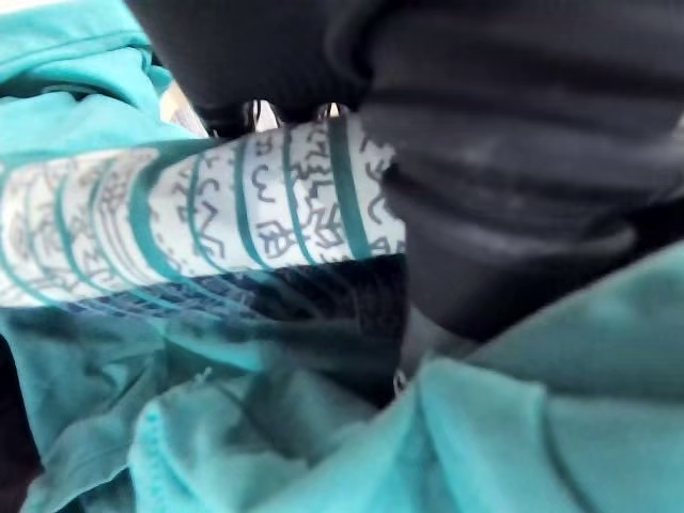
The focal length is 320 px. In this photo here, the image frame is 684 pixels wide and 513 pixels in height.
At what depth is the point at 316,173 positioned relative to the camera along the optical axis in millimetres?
82

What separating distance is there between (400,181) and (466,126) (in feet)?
0.052

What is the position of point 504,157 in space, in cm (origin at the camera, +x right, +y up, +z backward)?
(2.7, 1.9, -5.7)

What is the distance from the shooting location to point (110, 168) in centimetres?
9.5

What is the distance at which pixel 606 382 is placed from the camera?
5.4 centimetres

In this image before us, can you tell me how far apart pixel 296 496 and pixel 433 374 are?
3.9 centimetres

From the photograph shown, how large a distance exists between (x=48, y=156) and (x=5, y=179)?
1.5 cm

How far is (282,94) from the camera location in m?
0.073

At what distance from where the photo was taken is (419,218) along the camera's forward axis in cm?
6.5

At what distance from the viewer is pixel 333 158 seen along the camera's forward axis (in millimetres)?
80

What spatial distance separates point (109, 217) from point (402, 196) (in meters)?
0.086

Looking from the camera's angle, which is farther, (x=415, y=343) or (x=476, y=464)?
(x=415, y=343)

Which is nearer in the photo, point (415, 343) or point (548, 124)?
point (548, 124)

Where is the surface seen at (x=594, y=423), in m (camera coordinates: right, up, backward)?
(0.039, -0.025, -0.051)

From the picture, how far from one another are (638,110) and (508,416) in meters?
0.053

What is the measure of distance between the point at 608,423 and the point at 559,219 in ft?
0.112

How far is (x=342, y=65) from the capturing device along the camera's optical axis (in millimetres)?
59

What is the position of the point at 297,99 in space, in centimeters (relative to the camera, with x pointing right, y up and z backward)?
(-1.2, 3.8, -7.4)

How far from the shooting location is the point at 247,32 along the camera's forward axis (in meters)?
0.056

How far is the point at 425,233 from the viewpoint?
6.5cm

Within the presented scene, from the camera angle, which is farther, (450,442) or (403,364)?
(403,364)
